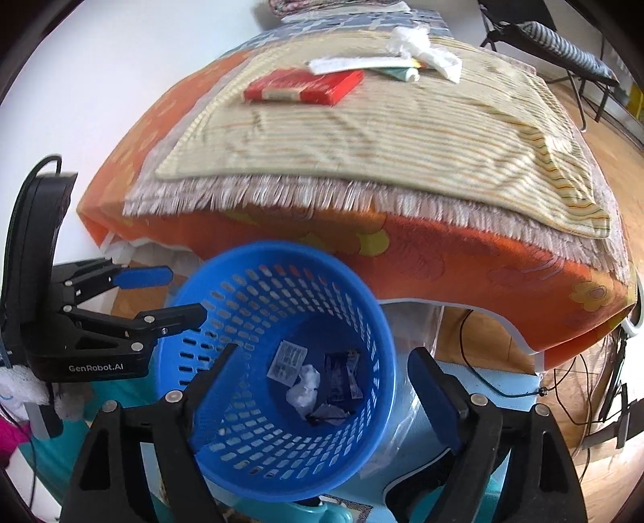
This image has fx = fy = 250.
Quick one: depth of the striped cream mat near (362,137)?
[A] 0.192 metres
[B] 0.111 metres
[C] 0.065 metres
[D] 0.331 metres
[A] 0.192 metres

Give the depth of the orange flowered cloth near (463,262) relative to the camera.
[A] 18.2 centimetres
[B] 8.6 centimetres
[A] 18.2 centimetres

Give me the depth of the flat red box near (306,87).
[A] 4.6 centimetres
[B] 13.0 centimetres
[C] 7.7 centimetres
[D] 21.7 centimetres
[D] 21.7 centimetres

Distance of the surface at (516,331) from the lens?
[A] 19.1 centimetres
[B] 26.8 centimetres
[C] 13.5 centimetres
[B] 26.8 centimetres

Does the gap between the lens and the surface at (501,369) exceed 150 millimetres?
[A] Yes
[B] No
[A] Yes

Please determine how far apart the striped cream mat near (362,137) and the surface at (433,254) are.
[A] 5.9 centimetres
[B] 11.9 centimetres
[B] 11.9 centimetres

